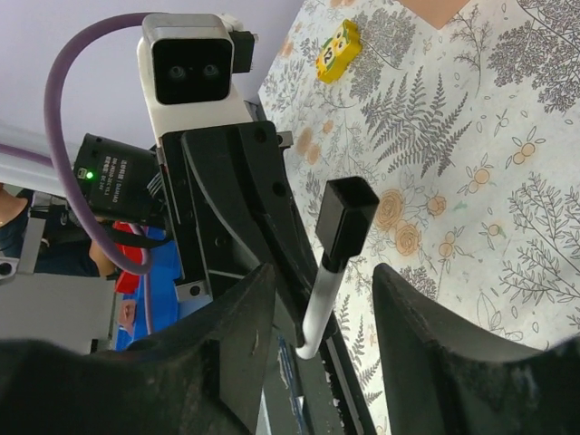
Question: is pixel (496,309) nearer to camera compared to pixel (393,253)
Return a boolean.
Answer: true

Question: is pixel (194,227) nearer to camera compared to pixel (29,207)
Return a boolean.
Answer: true

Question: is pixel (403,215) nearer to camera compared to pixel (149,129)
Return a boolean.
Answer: true

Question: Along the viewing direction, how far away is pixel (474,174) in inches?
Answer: 11.2 inches

